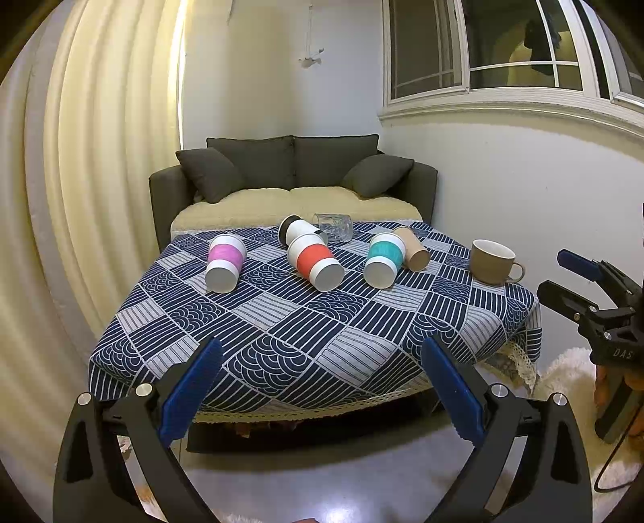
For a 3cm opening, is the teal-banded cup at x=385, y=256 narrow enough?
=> No
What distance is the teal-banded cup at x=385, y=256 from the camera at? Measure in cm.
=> 39.8cm.
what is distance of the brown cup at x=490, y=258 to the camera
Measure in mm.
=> The depth is 398mm.
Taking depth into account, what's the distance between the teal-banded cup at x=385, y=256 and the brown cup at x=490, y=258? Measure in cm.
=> I get 21.9cm.
